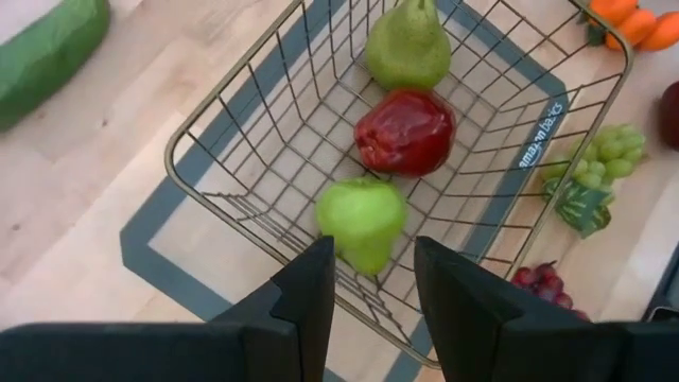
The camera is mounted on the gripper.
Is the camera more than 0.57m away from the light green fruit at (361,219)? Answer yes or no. No.
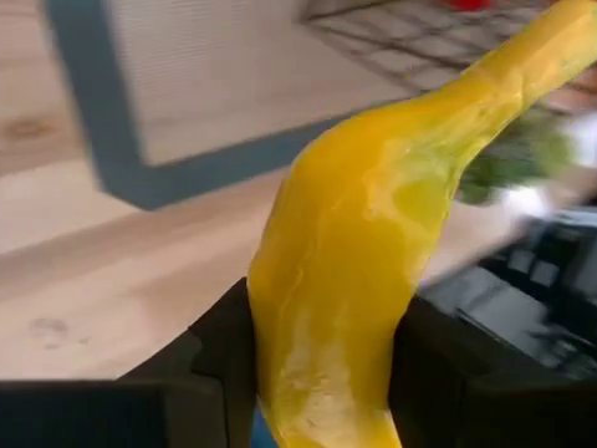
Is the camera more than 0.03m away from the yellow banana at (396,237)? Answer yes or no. Yes.
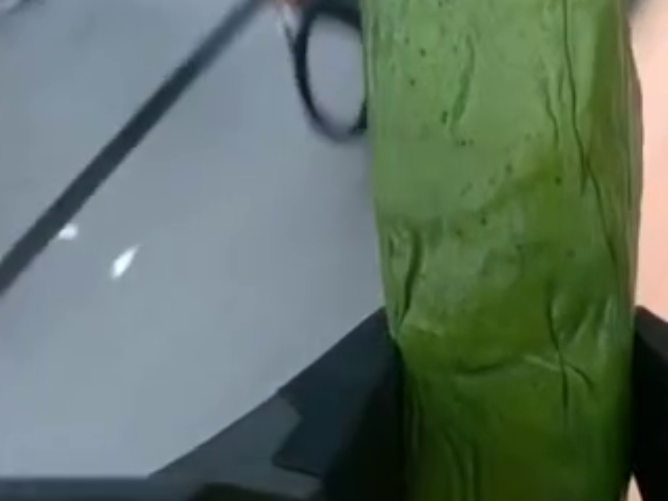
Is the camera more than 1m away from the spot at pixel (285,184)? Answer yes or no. Yes.
